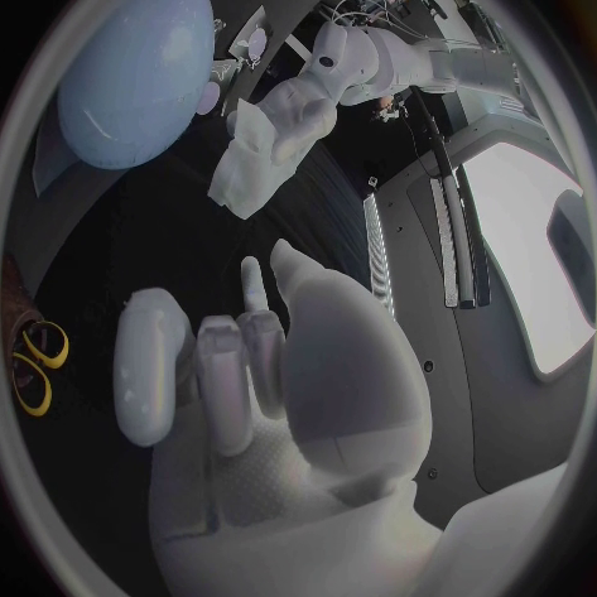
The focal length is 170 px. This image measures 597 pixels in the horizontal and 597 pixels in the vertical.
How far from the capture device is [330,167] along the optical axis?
6.489 feet

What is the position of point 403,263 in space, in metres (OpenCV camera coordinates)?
(1.135, -0.308, 1.627)

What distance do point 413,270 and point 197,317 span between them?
1816mm

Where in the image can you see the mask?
(250, 167)

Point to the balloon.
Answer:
[129,75]

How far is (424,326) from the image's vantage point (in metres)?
1.210

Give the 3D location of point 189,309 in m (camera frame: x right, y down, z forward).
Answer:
(-0.394, 0.032, 0.541)

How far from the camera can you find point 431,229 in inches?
56.54

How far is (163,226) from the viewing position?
1.697 ft

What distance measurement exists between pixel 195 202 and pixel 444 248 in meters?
0.958

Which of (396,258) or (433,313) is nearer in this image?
(433,313)

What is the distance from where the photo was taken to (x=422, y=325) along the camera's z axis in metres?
1.233

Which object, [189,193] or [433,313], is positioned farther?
[433,313]

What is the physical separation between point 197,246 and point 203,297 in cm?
17.5

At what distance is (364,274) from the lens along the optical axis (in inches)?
69.91

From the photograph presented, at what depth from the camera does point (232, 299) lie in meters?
0.672

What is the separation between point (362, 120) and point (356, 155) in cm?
45.7

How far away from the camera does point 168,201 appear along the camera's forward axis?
0.547 m

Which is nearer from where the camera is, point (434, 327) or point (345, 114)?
point (434, 327)
